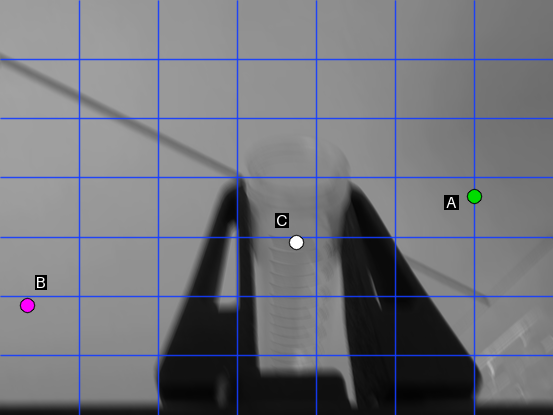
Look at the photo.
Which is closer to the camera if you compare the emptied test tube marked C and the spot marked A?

emptied test tube marked C

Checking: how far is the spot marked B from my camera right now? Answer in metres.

0.364

